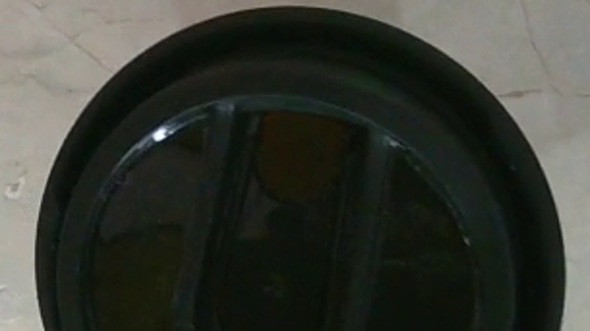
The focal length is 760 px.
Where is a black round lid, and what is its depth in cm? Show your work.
Position in the image: (300, 264)
Opposite edges: (37, 265), (561, 265)
Size in pixels = 561 - 37 = 524 px
Actual size ~ 8.4 cm
Depth = focal length * actual size / size in pixels = 760 * 8.4 / 524 = 12.2 cm
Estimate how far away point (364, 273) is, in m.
0.111
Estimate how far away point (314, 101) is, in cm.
10.8
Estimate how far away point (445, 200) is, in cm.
10.8
